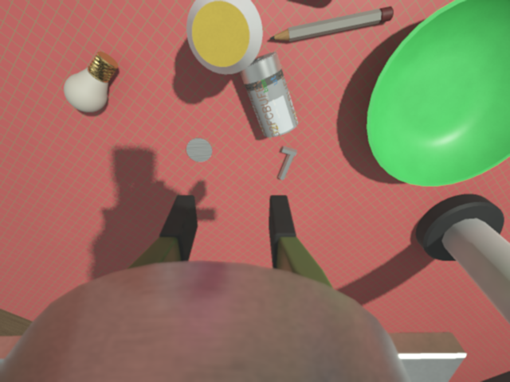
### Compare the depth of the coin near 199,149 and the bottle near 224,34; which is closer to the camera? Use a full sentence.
Comparing the coin near 199,149 with the bottle near 224,34, the nearer to the camera is the bottle.

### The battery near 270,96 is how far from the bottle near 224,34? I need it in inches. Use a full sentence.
The direct distance between the bottle near 224,34 and the battery near 270,96 works out to 3.2 in.

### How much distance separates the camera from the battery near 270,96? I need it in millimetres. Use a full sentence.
Relative to the camera, the battery near 270,96 sits at a depth of 218 mm.

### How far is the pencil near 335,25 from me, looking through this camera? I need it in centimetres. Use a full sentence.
The pencil near 335,25 lies at roughly 21.4 cm from the camera.

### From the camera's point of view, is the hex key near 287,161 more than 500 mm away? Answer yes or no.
no

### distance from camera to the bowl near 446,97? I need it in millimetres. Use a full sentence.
The estimated depth of the bowl near 446,97 from the camera is 251 mm.

